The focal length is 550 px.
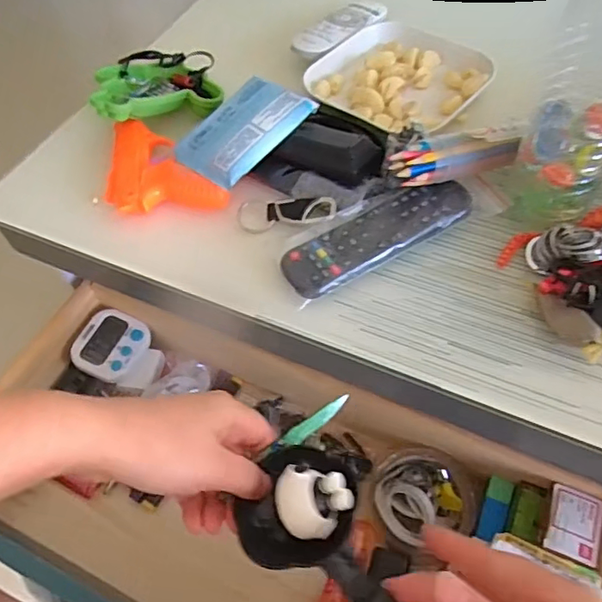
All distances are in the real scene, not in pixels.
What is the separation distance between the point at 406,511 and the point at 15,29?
8.651 ft

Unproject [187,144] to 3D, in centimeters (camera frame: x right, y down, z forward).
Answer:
(-9.3, -12.9, 45.4)

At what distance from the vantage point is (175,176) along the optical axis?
1.444ft

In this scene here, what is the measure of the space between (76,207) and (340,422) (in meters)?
0.32

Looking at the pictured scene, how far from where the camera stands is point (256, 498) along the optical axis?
0.31 meters

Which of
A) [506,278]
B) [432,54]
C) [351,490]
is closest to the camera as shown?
[351,490]

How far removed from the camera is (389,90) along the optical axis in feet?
1.63

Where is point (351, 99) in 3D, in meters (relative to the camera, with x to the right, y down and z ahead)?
(0.046, -0.184, 0.504)

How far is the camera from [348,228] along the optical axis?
0.40 metres

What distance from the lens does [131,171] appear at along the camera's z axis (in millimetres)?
448

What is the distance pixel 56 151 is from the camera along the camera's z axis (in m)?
0.48

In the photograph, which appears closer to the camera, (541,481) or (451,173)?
(451,173)

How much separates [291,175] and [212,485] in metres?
0.26

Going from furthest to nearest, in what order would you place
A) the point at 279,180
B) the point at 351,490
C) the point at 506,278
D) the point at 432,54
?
the point at 432,54 > the point at 279,180 > the point at 506,278 > the point at 351,490

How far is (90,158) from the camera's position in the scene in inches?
18.46

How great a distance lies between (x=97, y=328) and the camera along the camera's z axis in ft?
1.85

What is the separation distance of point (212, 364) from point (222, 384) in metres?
0.03

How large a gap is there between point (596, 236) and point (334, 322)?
0.613 feet

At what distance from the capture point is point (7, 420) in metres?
0.23

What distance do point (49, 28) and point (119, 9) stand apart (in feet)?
1.66

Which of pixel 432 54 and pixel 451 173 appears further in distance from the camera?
pixel 432 54

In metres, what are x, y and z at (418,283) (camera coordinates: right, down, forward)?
(0.085, -0.013, 0.398)

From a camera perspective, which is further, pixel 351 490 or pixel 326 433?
pixel 326 433
